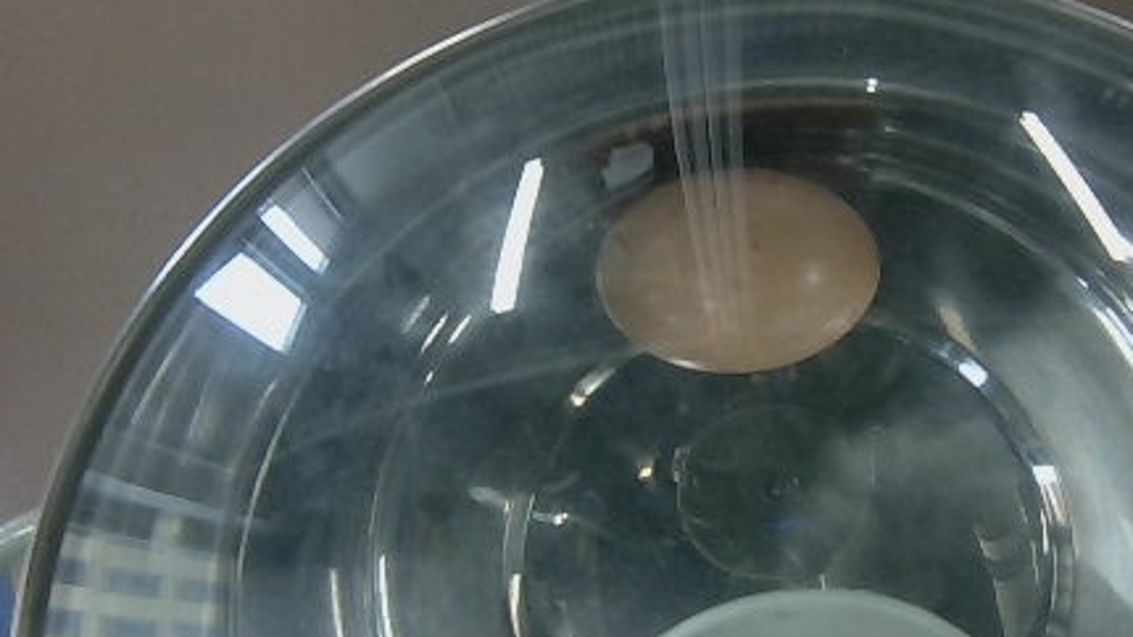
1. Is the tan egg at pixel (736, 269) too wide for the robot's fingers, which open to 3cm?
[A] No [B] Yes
[B]
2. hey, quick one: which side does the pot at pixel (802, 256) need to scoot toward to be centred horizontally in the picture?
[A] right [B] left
[B]
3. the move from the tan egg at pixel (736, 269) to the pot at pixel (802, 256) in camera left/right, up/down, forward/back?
Right 1.4cm / up 0.3cm / back 0.1cm.
